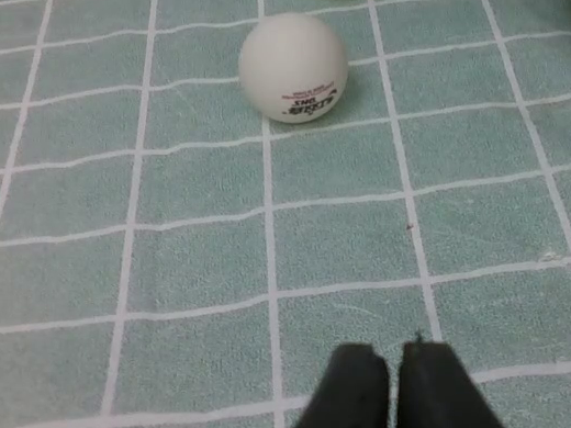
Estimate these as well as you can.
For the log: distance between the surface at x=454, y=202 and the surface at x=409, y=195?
~1.5 cm
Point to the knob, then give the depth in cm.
I'd need a view that shows the knob, and this one doesn't.
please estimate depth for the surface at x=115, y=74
Around 39.7 cm.
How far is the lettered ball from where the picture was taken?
The lettered ball sits about 34.4 cm away.
